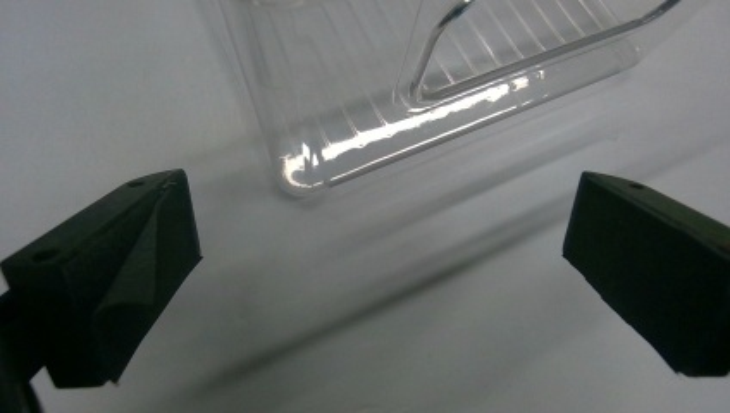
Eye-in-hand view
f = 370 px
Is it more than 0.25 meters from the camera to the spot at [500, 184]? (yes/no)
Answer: No.
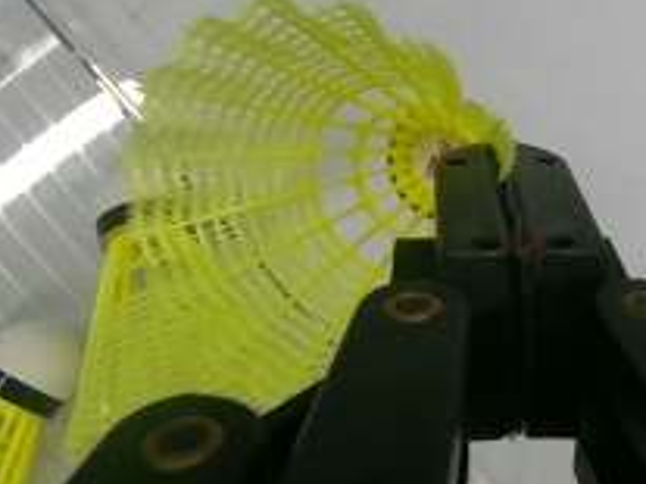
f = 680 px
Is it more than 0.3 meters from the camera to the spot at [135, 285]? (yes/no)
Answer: No.
